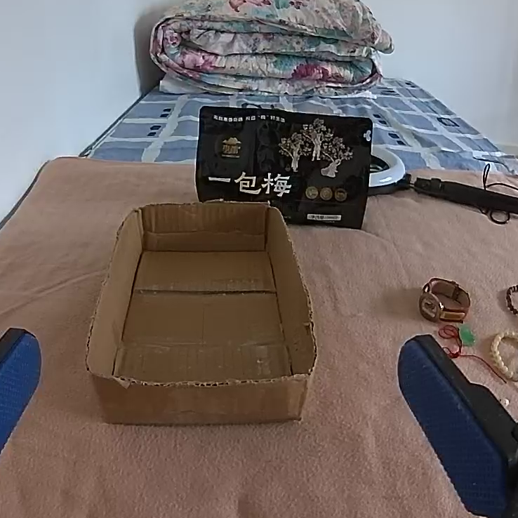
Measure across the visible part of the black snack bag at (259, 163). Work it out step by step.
Actual size: about 23.1 cm
Edges: (197, 158), (368, 173)
Size in pixels = sqrt((368 - 197)^2 + (173 - 158)^2) = 172 px
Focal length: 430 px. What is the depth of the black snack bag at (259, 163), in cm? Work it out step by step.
Distance from the camera = focal length * actual size / size in pixels = 430 * 23.1 / 172 = 57.8 cm
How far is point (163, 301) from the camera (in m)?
0.44
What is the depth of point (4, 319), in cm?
40.8
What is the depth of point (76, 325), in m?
0.41
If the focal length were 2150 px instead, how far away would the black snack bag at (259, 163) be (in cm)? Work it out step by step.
Distance from the camera = focal length * actual size / size in pixels = 2150 * 23.1 / 172 = 288.8 cm
